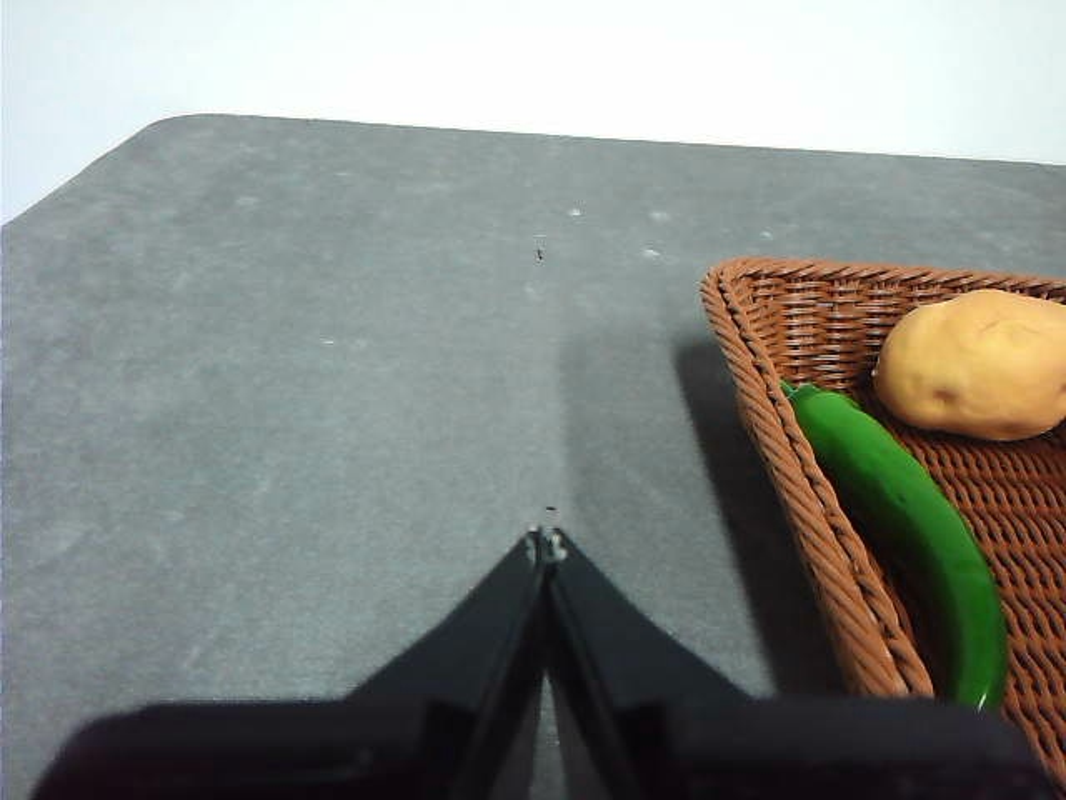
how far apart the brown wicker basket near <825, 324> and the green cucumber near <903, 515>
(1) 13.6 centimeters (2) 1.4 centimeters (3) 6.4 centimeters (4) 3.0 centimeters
1
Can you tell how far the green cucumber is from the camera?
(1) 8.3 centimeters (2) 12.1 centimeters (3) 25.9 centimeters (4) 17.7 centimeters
3
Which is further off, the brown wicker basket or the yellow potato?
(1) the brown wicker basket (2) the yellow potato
1
